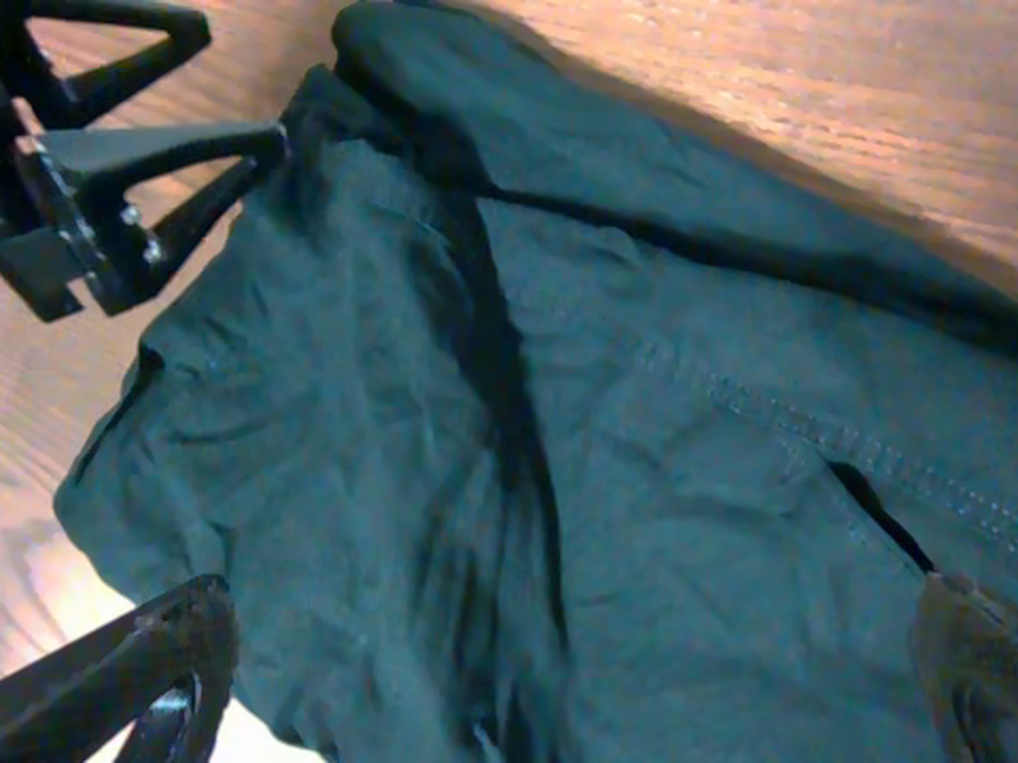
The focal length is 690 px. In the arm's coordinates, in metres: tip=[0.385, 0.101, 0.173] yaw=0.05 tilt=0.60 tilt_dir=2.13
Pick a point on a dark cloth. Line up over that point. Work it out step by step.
Dark cloth: pixel (662, 467)
Spot straight below the gripper: (715, 514)
Gap right in the picture ≈ -0.019 m
Gap up in the picture ≈ 0.017 m
Picture right, in the arm's axes = (cos(yaw), sin(yaw)) = (cos(0.05), sin(0.05)) = (0.999, 0.050)
Picture up, in the arm's axes = (-sin(yaw), cos(yaw)) = (-0.050, 0.999)
Move = gap right × picture right + gap up × picture up = -0.019 × (0.999, 0.050) + 0.017 × (-0.050, 0.999) = (-0.020, 0.016) m
New position = tip + move = (0.385, 0.101) + (-0.020, 0.016) = (0.365, 0.117) m
Length of the move = √((-0.020)² + 0.016²) = 0.026 m
Already lined up (within 0.02 m)? 0.026 ≥ 0.02, so no
